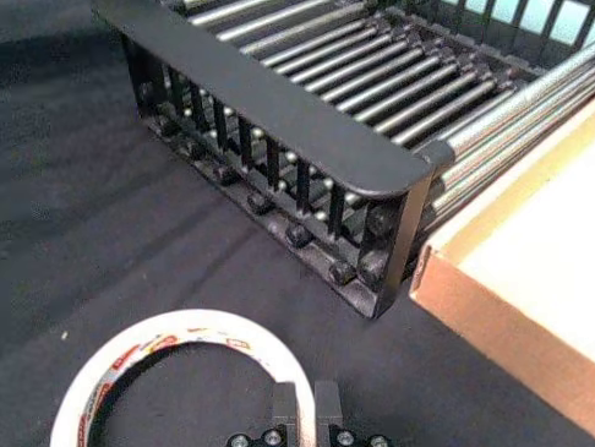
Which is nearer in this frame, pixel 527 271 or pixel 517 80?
pixel 527 271

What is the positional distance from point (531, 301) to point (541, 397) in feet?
0.161

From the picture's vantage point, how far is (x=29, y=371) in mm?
206

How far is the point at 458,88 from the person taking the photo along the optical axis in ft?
1.142

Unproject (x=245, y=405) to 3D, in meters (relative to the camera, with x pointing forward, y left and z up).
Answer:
(0.196, 0.022, -0.076)

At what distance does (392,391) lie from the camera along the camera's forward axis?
201 mm

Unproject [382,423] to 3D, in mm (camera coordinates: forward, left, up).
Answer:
(192, -34, -81)

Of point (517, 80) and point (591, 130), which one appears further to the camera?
point (517, 80)

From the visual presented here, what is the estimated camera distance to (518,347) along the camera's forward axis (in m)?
0.195

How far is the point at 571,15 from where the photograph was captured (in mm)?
411

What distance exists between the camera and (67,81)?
379mm

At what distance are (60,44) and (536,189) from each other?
0.397m

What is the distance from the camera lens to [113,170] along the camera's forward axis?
0.991 ft

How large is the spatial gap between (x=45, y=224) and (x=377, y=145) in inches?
7.76

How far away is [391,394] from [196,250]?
0.123 m

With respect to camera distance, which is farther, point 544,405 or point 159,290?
point 159,290

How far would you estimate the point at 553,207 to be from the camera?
278 millimetres

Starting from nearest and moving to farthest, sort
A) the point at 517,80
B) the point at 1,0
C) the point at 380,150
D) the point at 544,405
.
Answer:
the point at 380,150 < the point at 544,405 < the point at 517,80 < the point at 1,0

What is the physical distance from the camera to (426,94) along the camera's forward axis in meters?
0.353

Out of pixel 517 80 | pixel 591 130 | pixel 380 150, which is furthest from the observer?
pixel 517 80

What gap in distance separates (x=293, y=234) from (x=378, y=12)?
0.876 ft

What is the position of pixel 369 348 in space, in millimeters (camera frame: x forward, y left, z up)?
(216, -32, -57)
